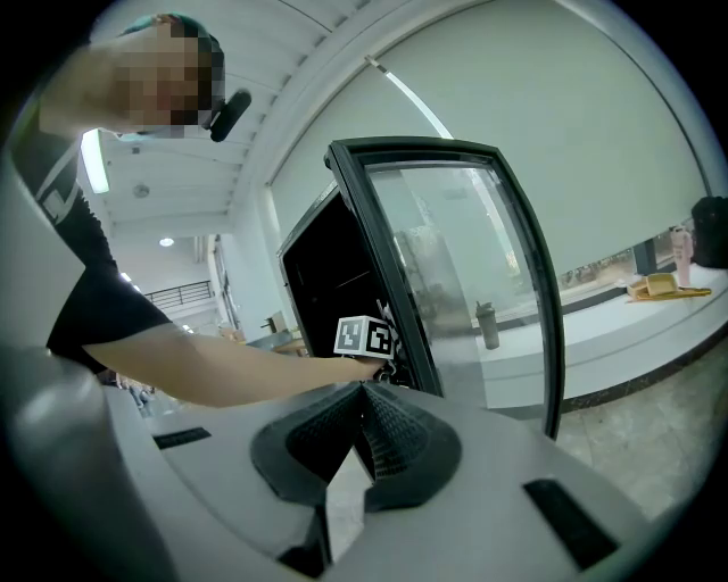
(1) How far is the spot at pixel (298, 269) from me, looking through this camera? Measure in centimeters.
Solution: 51.3 centimeters.
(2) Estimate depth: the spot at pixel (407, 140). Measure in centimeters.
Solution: 22.0 centimeters.
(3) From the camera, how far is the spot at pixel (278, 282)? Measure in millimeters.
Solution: 1718 millimeters.
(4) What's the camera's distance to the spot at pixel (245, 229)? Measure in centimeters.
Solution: 206.5 centimeters.
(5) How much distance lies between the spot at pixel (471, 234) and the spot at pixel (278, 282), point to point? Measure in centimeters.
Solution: 182.2 centimeters.
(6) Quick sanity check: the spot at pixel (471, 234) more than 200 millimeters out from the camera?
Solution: Yes.
